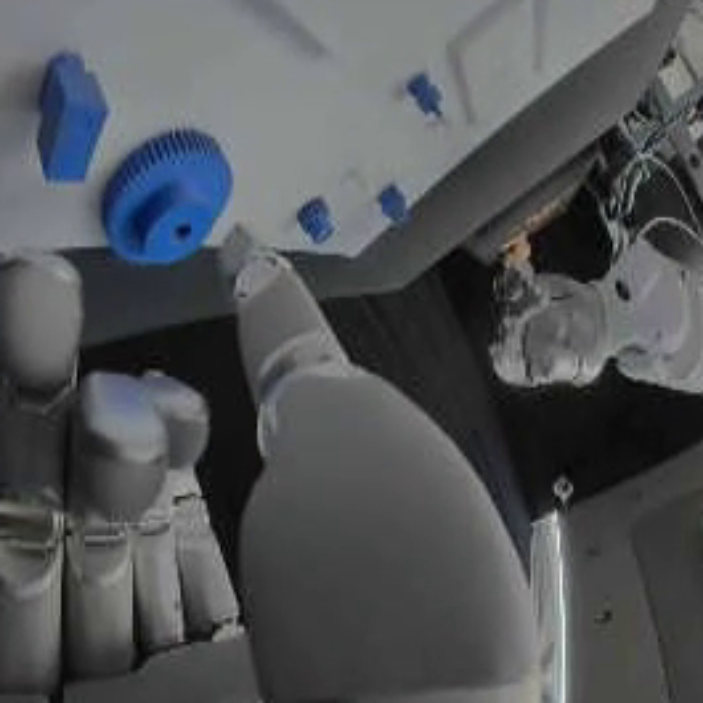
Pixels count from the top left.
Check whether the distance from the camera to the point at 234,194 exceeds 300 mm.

No.

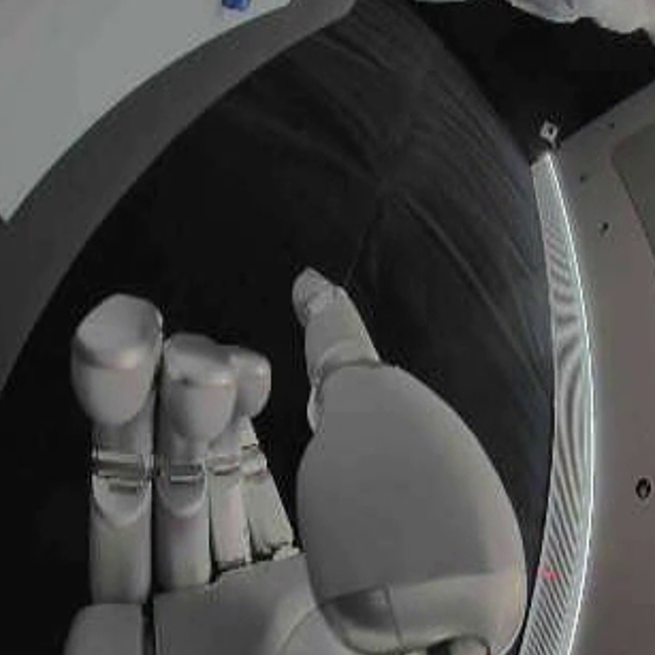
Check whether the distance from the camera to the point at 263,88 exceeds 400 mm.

Yes.

